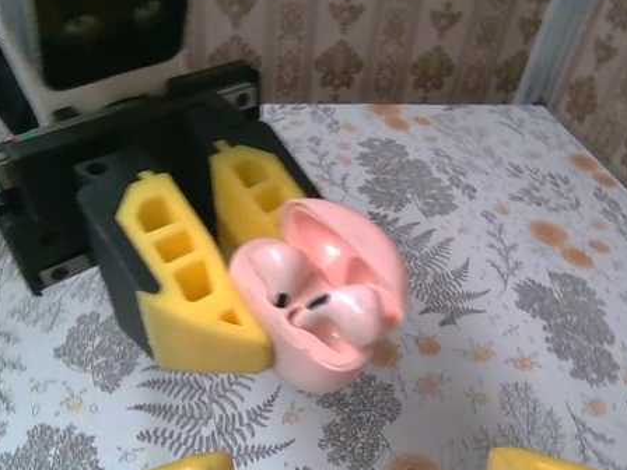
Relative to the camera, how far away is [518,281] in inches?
19.53

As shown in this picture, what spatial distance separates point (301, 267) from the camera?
0.495ft

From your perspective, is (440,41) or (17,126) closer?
(17,126)

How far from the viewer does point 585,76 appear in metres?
0.769

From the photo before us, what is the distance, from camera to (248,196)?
0.568 feet

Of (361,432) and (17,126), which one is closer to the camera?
(17,126)

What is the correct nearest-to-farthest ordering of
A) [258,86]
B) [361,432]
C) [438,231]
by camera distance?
[258,86] → [361,432] → [438,231]

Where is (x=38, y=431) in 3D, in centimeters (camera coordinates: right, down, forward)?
(-17.2, 12.4, 34.7)

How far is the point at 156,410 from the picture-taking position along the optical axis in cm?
36.6

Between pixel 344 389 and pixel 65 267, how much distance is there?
9.61 inches

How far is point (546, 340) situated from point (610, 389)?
62 millimetres

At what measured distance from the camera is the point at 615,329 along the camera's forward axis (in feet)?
1.513

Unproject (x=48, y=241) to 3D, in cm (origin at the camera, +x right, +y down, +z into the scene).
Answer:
(-8.7, 0.2, 18.6)

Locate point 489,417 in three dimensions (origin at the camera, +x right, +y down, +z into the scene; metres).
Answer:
(0.128, 0.133, 0.382)

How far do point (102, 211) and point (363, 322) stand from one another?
7.9 centimetres

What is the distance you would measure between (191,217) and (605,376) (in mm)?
392

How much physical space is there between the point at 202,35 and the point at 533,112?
18.35 inches

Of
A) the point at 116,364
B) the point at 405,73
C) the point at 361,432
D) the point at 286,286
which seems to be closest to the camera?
the point at 286,286

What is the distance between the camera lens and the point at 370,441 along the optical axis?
0.360 m

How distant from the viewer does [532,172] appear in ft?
2.127

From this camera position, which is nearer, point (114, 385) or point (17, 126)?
point (17, 126)

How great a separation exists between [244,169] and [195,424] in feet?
0.778

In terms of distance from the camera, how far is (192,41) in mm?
711
